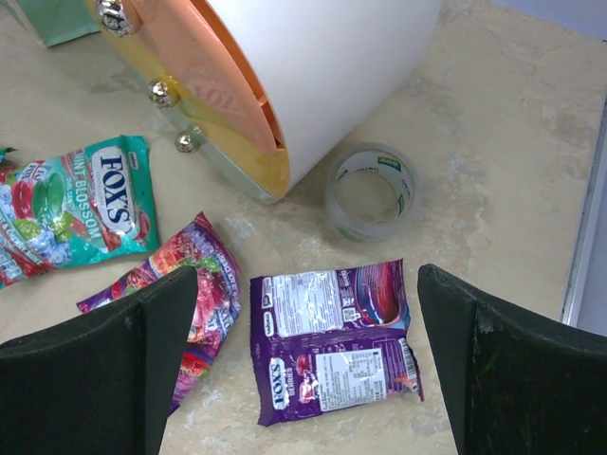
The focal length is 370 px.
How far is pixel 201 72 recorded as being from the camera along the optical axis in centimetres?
20.7

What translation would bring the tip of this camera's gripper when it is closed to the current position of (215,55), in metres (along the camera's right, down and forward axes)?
(-0.045, -0.102, 0.031)

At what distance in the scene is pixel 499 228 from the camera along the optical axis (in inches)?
16.23

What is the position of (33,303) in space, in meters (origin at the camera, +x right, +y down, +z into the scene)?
(-0.272, 0.070, 0.362)

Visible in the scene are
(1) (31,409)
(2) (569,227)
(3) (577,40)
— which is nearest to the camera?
(1) (31,409)

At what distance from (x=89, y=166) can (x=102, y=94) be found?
113mm

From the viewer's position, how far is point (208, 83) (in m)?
0.213

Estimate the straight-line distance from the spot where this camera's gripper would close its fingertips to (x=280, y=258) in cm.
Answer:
24.1

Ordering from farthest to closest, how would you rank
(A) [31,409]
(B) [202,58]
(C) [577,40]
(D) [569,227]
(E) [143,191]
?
(C) [577,40], (D) [569,227], (E) [143,191], (B) [202,58], (A) [31,409]

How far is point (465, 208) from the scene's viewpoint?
416 mm

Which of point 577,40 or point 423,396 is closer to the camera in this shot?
point 423,396

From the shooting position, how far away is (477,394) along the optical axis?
0.098 m

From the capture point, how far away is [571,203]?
42.7cm

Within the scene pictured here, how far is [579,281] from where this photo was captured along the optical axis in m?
0.408

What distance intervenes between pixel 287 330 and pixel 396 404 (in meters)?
0.130

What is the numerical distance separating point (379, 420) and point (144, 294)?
1.030ft

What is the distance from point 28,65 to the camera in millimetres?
429

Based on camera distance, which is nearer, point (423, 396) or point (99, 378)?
point (99, 378)

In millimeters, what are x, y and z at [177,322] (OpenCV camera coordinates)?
(-45, 31, 127)

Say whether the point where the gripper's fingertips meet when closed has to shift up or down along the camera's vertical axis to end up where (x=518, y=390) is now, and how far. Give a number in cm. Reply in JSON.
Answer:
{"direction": "down", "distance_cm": 1.8}

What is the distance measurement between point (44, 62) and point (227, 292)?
0.361 m

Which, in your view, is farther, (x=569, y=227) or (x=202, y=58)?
(x=569, y=227)

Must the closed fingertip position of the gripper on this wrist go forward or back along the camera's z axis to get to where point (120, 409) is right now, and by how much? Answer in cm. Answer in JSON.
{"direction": "back", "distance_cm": 6.0}

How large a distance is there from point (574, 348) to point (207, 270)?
31.2 centimetres

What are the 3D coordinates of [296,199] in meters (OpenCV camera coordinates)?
(-0.015, -0.036, 0.406)

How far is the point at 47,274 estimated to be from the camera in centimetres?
37.0

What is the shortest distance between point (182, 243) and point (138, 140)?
139 mm
